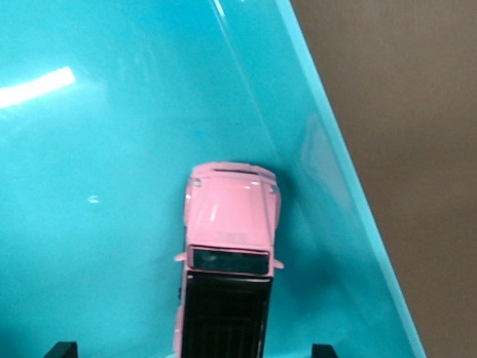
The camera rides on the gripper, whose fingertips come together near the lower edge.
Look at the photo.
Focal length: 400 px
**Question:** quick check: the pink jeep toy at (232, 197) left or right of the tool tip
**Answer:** Going by the photo, right.

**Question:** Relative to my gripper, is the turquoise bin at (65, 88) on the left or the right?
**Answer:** Left for the turquoise bin at (65, 88).

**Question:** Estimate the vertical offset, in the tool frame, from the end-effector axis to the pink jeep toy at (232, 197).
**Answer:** Go 2.4 inches up.

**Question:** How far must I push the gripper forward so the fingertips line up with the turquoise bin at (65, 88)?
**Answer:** Estimated 2.9 inches.

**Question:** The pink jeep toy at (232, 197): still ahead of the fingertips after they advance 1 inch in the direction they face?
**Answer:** yes

